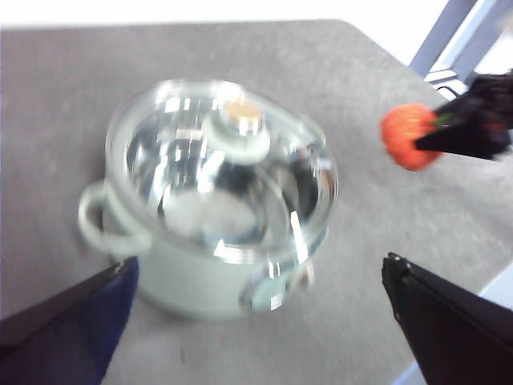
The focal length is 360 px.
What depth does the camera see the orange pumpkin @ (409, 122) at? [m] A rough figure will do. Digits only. 0.44
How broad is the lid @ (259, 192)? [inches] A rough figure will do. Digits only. 9
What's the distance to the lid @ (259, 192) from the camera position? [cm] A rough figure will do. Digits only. 50
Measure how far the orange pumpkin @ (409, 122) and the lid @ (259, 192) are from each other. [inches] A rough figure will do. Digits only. 8
